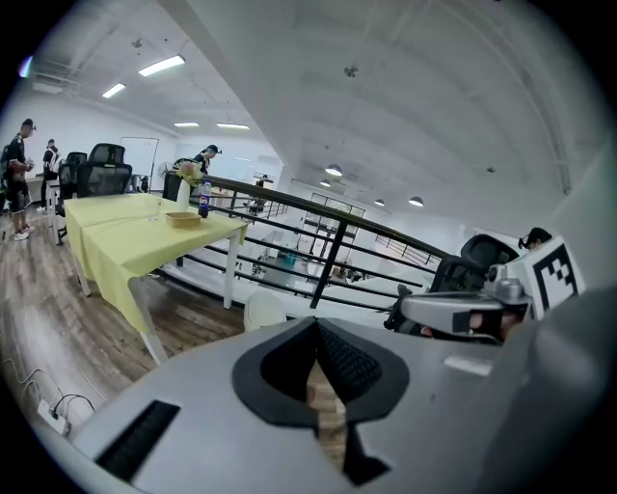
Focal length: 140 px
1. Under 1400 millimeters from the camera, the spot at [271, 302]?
Yep.
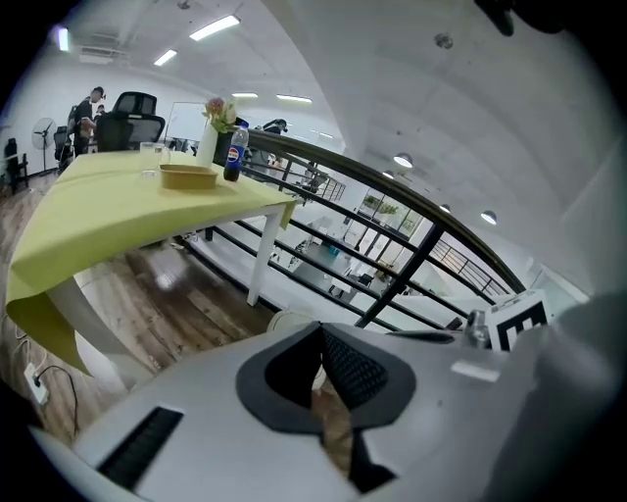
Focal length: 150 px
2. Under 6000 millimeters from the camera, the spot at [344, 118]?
Yep.
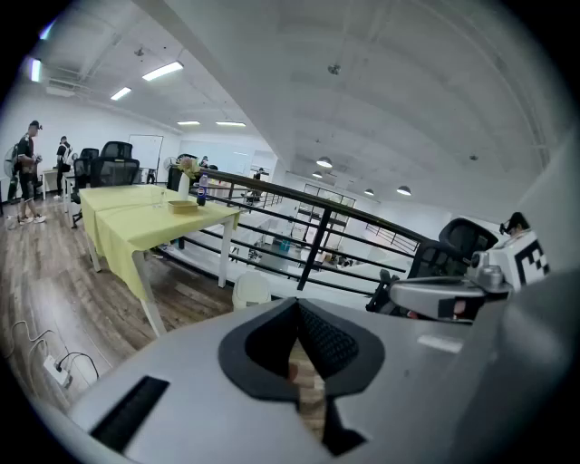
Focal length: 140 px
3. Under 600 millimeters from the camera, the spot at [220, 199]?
Nope.
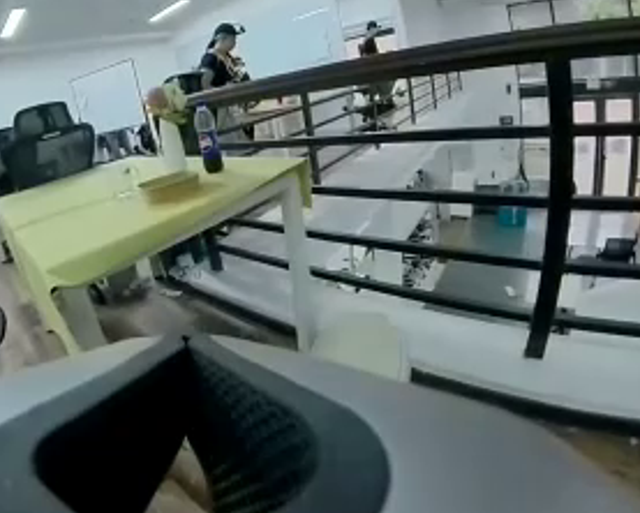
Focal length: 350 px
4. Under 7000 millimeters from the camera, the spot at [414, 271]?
Yep.
